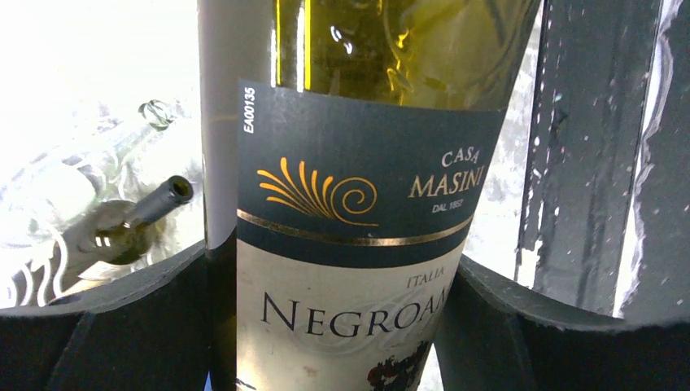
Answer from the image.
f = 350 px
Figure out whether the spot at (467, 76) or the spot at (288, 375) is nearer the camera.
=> spot at (467, 76)
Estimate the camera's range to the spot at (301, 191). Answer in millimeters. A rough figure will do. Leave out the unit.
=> 67
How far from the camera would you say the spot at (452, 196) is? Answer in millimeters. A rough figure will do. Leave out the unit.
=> 72
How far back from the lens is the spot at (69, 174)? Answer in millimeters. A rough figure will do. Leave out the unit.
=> 491
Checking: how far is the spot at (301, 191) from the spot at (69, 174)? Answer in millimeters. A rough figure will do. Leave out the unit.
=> 570
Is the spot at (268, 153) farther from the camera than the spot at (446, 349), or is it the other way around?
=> spot at (446, 349)
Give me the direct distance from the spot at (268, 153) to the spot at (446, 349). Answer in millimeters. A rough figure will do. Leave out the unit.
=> 91
